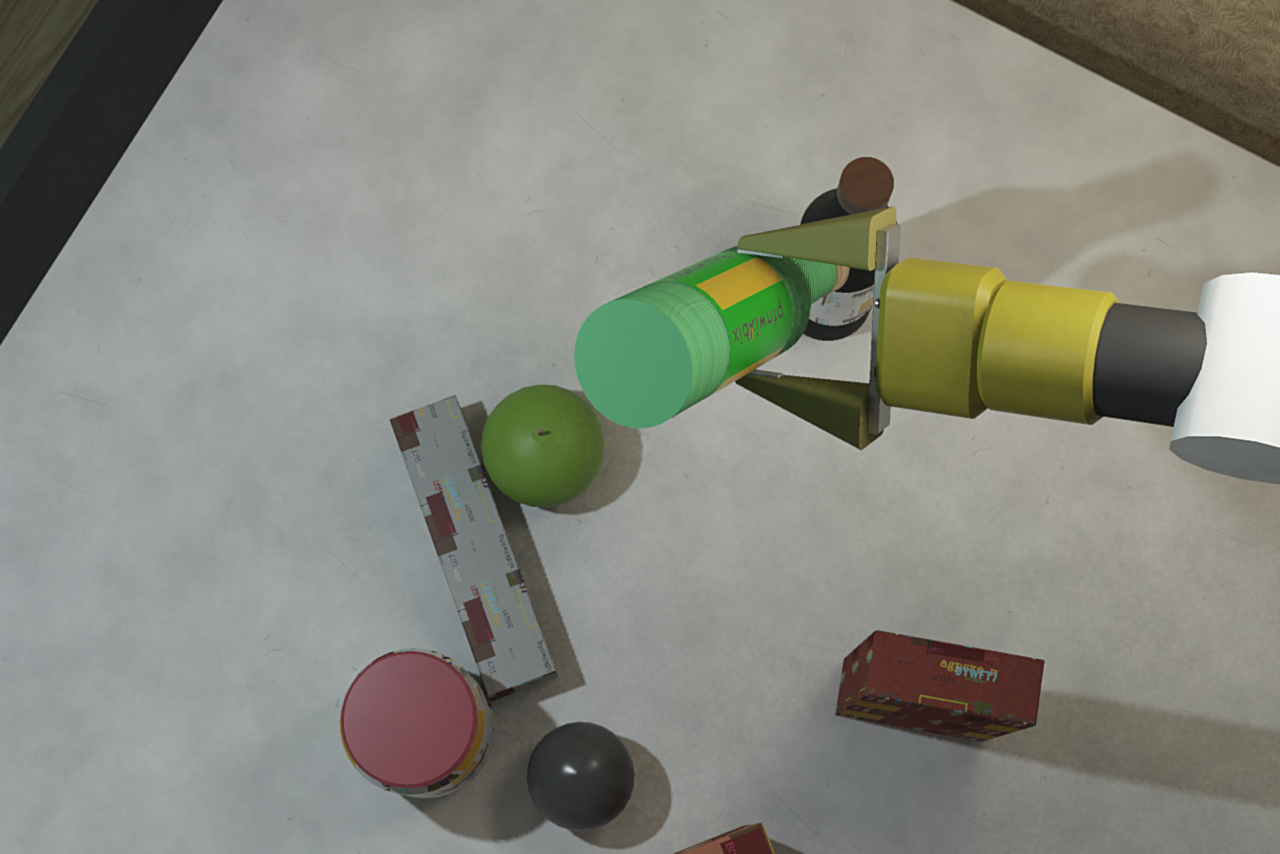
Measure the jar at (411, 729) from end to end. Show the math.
True size ~ 8.4 cm
Edges: (364, 777), (468, 673)
Size in the image = sqrt((468 - 364)**2 + (777 - 673)**2) = 147 px
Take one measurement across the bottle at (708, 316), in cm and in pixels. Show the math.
True size ~ 5.7 cm
Edges: (681, 269), (742, 375)
Size in the image = sqrt((742 - 681)**2 + (375 - 269)**2) = 122 px
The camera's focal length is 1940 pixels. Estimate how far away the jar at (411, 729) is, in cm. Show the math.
Distance = focal length * true size / size in the image = 1940 * 8.4 / 147 = 110.9 cm
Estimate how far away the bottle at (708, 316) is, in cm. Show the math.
Distance = focal length * true size / size in the image = 1940 * 5.7 / 122 = 90.6 cm
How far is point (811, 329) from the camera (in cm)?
127.0
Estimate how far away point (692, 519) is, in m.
1.263
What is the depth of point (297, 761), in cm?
123.0
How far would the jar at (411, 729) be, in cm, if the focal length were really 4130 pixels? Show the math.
Distance = focal length * true size / size in the image = 4130 * 8.4 / 147 = 236.0 cm
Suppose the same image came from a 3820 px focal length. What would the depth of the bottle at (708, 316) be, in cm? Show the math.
Distance = focal length * true size / size in the image = 3820 * 5.7 / 122 = 178.5 cm
